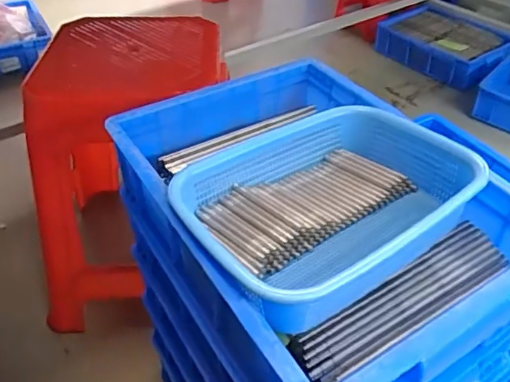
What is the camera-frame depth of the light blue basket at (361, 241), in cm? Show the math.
Opposite edges: (257, 306), (479, 157)
True span across the view ≈ 27.1 cm
Span in the image = √((479 - 257)² + (306 - 157)²) = 267 px
Focal length ≈ 510 px
Depth = focal length · true span / span in the image = 510 · 27.1 / 267 = 51.8 cm
